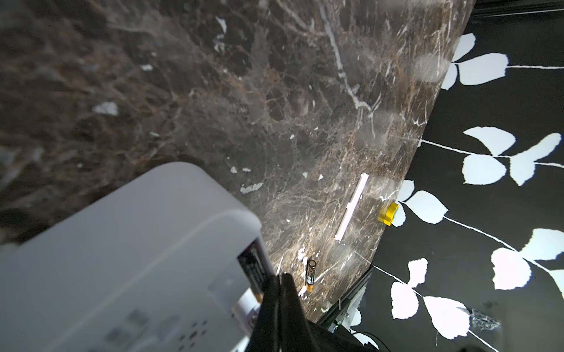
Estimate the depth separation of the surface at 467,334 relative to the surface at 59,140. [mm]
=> 445 millimetres
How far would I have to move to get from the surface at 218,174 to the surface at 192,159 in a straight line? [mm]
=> 17 millimetres
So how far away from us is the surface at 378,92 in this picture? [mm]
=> 226 millimetres
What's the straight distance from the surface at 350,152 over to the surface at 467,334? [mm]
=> 644 millimetres
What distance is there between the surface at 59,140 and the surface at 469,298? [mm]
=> 782 millimetres
